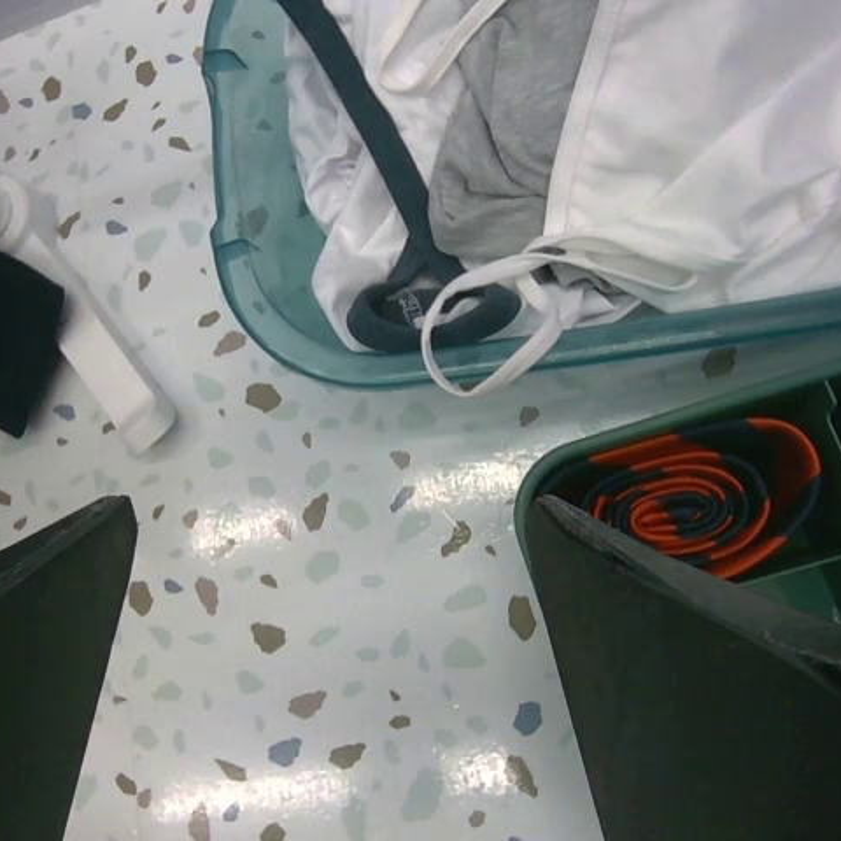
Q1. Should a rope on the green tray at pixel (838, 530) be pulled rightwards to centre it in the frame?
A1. no

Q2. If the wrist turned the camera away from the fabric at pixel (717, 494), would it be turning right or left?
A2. left

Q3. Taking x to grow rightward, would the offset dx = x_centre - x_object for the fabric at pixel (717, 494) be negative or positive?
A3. negative

